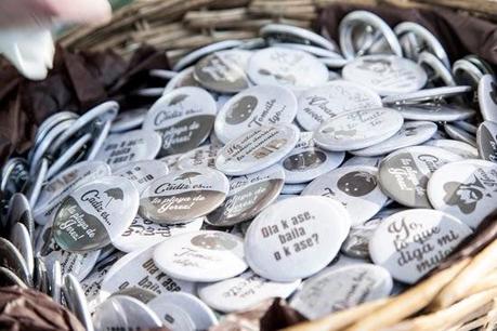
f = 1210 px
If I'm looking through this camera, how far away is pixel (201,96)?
51.9 centimeters
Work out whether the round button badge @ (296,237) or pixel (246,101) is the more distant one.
pixel (246,101)
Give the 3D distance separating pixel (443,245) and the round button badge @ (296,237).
5.0 centimeters
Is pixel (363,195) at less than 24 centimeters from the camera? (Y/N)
N
